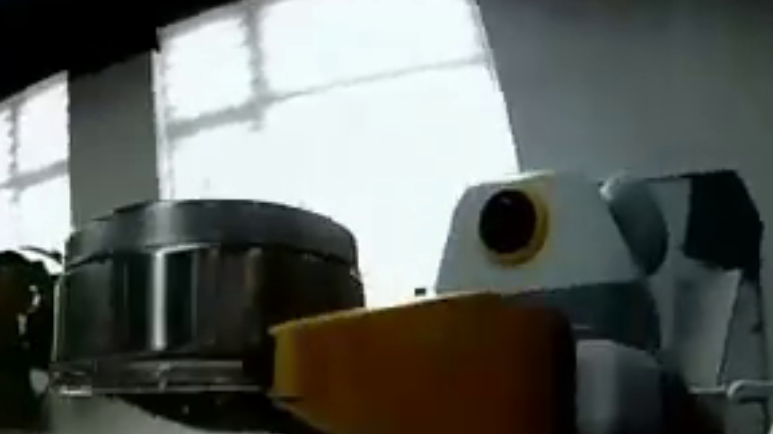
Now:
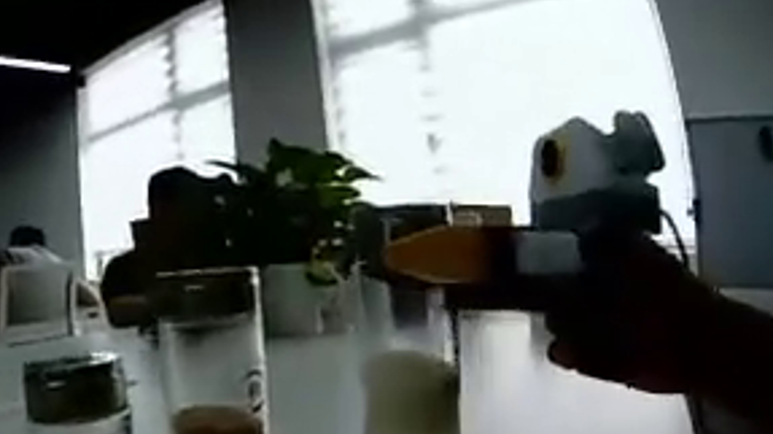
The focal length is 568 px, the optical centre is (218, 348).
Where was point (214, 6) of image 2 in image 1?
[58, 84]
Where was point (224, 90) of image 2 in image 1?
[63, 170]
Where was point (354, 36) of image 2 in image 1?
[193, 117]
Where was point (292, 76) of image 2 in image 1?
[130, 157]
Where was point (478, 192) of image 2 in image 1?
hidden
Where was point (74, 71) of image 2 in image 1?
out of view
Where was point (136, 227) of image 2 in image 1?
out of view
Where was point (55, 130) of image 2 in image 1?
out of view
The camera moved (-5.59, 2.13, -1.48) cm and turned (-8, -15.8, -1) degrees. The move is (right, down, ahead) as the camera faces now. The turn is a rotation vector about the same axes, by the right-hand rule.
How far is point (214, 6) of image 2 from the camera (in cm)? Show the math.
In image 1: (58, 84)
Lens distortion: too large to triangulate
Estimated depth ≈ 309.1 cm
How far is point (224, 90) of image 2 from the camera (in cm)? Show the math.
In image 1: (63, 170)
Lens distortion: too large to triangulate
Estimated depth ≈ 316.8 cm
